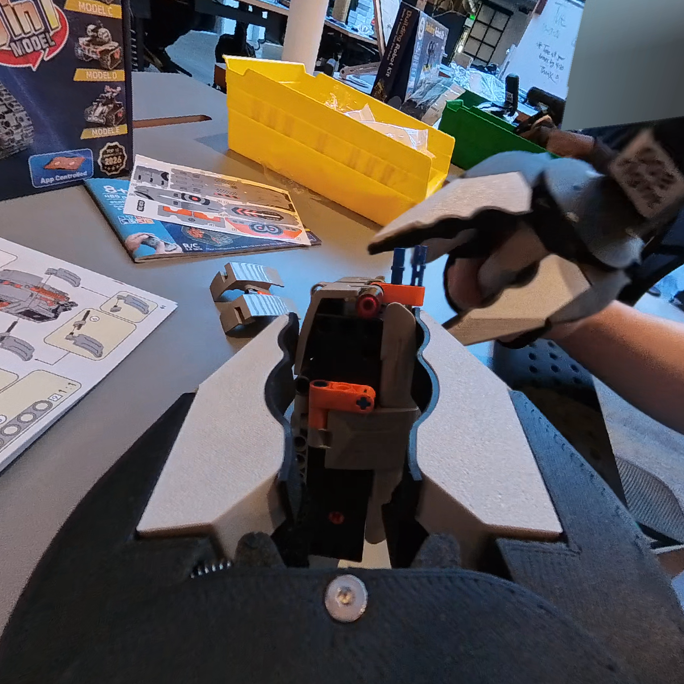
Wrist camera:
Need depth of the green bin near <480, 133> from the camera. Tell me briefly. Roughly 78.3 centimeters.
does the open instruction booklet near <21, 337> sit further than 50 centimeters away from the lens No.
Between the point at <249, 20> and the grey table near <188, 374>, which is nearer the lens? Answer in a sentence. That would be the grey table near <188, 374>.
I want to know how far the tall blue kit box near <21, 35> is from the camera. Tell me briefly. 24.5 centimeters or so.
What is the Euclidean distance between the open instruction booklet near <21, 337> and the grey table near <188, 374>? Tell me briefly. Around 8.9 centimeters, point to point.
How much larger is the depth of the point at <224, 119> than that of the leaflet near <206, 212>? Tell me briefly. Estimated 23.0 centimeters.
I'm wondering how far the point at <88, 119> is from the yellow bin near <322, 137>. Tell me briefly. Straight line: 24.2 centimeters.
Estimate, in the real 3D scene, the distance from the tall blue kit box near <21, 35> to the green bin near <480, 133>. Tell me briefly. Estimated: 78.6 centimeters.
